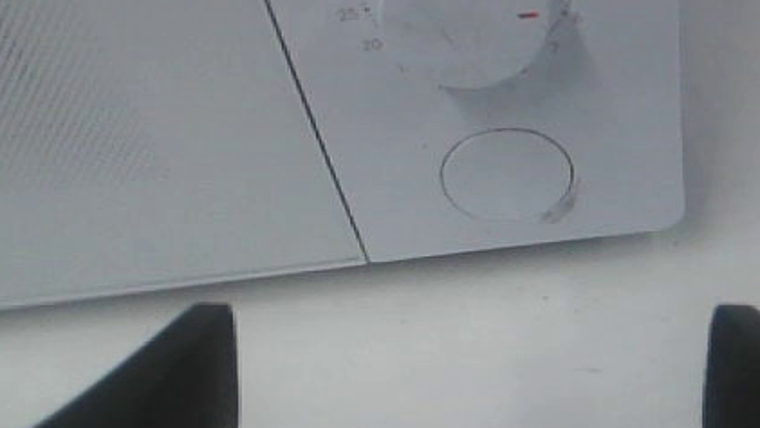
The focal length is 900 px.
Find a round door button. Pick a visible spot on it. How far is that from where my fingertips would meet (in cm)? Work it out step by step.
Where the fingertips would meet: pixel (474, 366), depth ≈ 12.0 cm
Round door button: pixel (509, 177), depth ≈ 24.0 cm
Ahead = object depth − fingertip depth = 24.0 − 12.0 = 12.0 cm
Right of the fingertips ≈ 1.0 cm
Down from the fingertips ≈ -1.9 cm
Distance = √(ahead² + right² + down²) = √(12.0² + 1.0² + (-1.9)²) = 12.2 cm
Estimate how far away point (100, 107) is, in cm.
22.9
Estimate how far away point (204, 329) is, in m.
0.104
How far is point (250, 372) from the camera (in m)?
0.262
